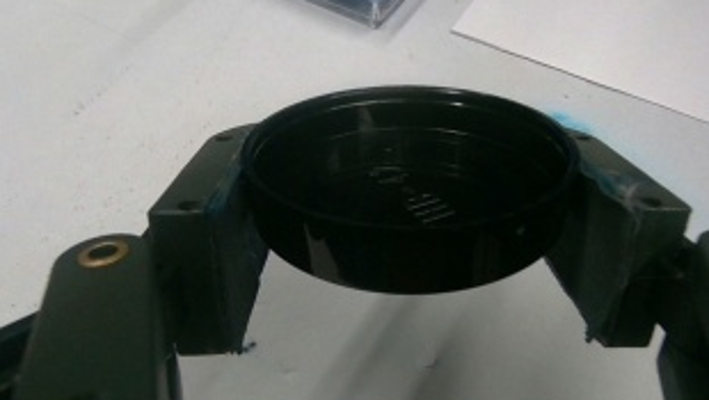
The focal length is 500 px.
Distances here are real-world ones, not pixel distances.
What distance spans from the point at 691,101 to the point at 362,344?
0.132 metres

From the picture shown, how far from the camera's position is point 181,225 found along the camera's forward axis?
0.072m

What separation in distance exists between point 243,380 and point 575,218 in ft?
0.295

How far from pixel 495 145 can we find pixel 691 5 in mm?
148

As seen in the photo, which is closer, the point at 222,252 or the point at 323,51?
the point at 222,252

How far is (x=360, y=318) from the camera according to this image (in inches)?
5.23

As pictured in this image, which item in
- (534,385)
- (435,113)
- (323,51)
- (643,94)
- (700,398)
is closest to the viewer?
(700,398)

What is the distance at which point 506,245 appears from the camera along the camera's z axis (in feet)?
0.232

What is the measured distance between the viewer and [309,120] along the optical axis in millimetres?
91

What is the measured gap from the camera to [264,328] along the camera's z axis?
134 millimetres

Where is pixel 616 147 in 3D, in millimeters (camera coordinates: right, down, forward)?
(82, -16, 151)

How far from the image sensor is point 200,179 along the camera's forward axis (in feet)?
0.259

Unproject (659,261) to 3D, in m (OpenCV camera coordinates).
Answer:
(0.046, 0.009, 0.073)

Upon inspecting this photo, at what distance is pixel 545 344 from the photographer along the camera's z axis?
0.125m

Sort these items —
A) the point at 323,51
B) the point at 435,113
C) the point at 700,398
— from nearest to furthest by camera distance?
the point at 700,398
the point at 435,113
the point at 323,51

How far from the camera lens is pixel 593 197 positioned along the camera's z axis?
0.079 meters

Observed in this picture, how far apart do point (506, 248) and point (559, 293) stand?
0.071 meters

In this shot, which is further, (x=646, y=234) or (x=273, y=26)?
(x=273, y=26)

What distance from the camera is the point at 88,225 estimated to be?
0.155 metres

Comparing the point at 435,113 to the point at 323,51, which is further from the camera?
the point at 323,51

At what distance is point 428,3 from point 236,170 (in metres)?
0.140

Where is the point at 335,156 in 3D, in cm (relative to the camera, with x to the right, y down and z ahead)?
(-0.4, -0.8, 9.3)

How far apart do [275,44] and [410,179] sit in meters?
0.117
